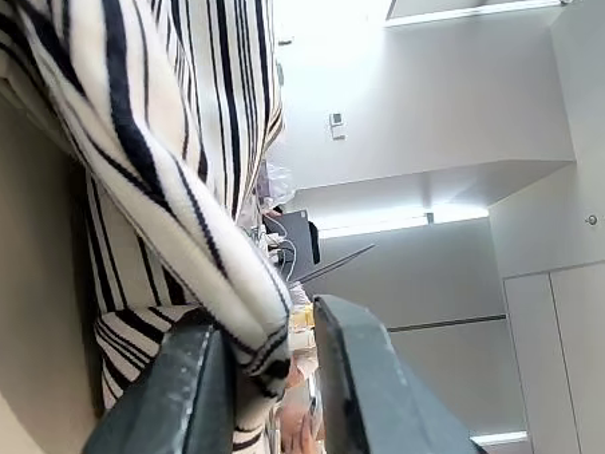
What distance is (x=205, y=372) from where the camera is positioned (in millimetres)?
63

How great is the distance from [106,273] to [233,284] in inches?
1.81

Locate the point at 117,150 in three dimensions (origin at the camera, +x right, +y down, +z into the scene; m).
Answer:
(-0.030, -0.012, 0.067)

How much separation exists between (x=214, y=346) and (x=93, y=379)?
63 mm

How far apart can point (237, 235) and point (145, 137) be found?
22 mm

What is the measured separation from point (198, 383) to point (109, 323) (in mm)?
52

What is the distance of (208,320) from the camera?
73 mm

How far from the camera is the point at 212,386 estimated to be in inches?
2.52

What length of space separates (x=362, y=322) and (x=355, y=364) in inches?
0.46

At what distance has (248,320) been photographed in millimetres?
73

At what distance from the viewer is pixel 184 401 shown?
0.058 m

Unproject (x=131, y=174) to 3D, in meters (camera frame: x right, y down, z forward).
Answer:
(-0.028, -0.008, 0.068)

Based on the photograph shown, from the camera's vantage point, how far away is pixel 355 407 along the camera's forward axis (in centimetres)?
5.8

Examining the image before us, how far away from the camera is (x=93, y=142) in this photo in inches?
2.66

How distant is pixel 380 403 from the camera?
0.058 m

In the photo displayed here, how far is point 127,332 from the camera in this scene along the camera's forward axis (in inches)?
3.87

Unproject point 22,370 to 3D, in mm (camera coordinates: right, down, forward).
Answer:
(-63, 32, 85)
